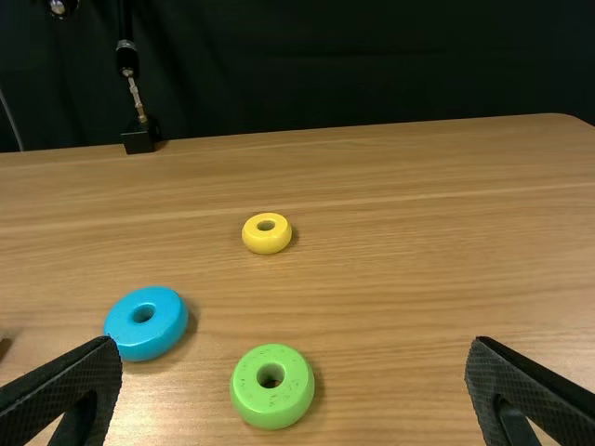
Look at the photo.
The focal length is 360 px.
Q: So how far is the surface at x=285, y=206 from the surface at x=218, y=133 (metres)?
A: 0.363 m
Q: So how far is the surface at x=260, y=210 from the surface at x=371, y=342 (metres)?
A: 0.205 m
Q: So how far is the surface at x=587, y=204 from the surface at x=169, y=347 (metres)?
A: 0.439 m
Q: Depth to the surface at x=371, y=342, please. (in metres)
A: 0.264 m
Q: The surface at x=285, y=206: less than 0.3 m from camera? Write 1 for yes and 0 for no.
A: 0
Q: Need depth of the surface at x=218, y=133 from the camera. (in metres)
A: 0.714 m
Q: The surface at x=169, y=347: more than 0.7 m from the lens or not? Write 1 for yes and 0 for no.
A: 0
